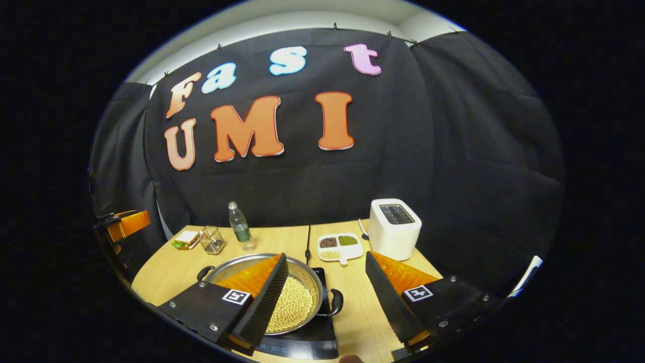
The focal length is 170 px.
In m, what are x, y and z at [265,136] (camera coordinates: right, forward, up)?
(-0.274, 0.698, 0.260)

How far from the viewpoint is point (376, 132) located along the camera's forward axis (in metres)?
0.729

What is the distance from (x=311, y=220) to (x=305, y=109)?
0.637m

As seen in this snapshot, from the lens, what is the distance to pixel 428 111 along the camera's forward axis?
69.2cm

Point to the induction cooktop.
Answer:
[307, 338]

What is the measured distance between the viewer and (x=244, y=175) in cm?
74.4

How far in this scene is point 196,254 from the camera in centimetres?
54.0

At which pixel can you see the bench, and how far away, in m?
(352, 302), 0.316 m

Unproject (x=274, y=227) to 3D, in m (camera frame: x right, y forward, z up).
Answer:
(-0.271, 0.833, -0.261)

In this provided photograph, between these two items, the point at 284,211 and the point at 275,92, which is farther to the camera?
the point at 284,211

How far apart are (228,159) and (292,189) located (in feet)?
1.237

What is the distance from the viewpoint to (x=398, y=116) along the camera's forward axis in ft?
2.315

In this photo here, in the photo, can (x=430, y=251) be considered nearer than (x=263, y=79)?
No

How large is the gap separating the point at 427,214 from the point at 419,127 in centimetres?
57.7

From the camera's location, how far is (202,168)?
27.02 inches

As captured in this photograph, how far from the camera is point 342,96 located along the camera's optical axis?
2.198 ft

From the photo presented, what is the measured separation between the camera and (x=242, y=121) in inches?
26.02

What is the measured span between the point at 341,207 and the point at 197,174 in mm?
830
